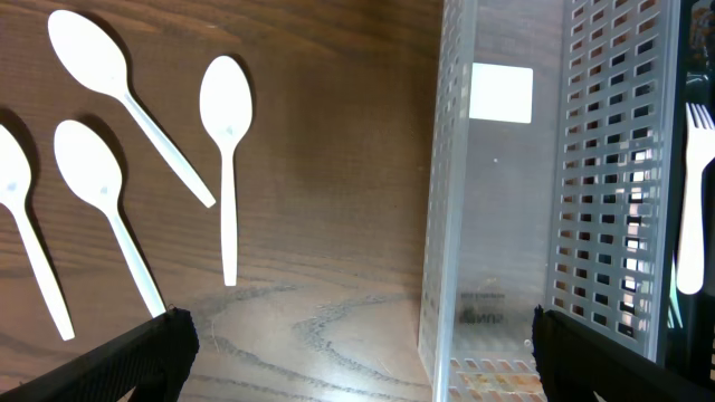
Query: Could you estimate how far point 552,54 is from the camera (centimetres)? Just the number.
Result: 30.0
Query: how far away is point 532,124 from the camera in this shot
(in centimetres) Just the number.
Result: 29.9
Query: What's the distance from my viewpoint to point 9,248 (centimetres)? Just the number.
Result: 26.1
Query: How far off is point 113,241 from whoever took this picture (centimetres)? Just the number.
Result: 26.8
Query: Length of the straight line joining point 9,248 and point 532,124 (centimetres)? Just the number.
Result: 41.0
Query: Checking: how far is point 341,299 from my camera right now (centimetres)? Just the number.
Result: 28.5
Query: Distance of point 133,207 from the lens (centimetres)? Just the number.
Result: 26.9
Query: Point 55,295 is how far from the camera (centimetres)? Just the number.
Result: 26.4
